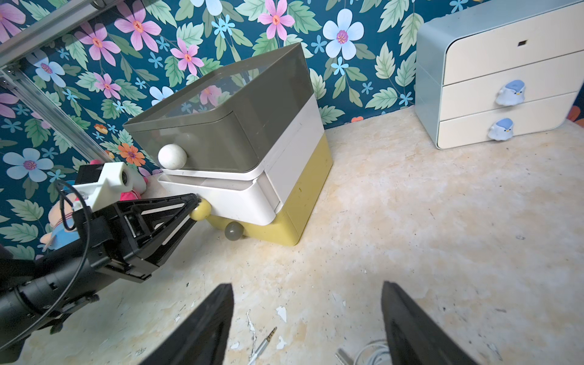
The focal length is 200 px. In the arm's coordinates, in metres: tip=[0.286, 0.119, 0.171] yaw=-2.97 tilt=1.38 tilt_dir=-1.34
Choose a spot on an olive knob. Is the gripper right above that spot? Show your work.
Olive knob: at (234, 231)
Where the gripper would land: below the picture
Gap right in the picture ~ -0.151 m
Gap up in the picture ~ 0.156 m
Picture right, in the arm's axes = (cos(yaw), sin(yaw)) = (cos(-2.97), sin(-2.97)) = (-0.985, -0.171)
Picture up, in the arm's axes = (-sin(yaw), cos(yaw)) = (0.171, -0.985)
Move = gap right * picture right + gap up * picture up = -0.151 * (-0.985, -0.171) + 0.156 * (0.171, -0.985) = (0.175, -0.128) m
Goal = tip + move = (0.286, 0.119) + (0.175, -0.128) = (0.461, -0.009) m
Distance to move = sqrt(0.175**2 + (-0.128)**2) = 0.217 m
Lined up (within 0.02 m)? 0.217 >= 0.02, so no
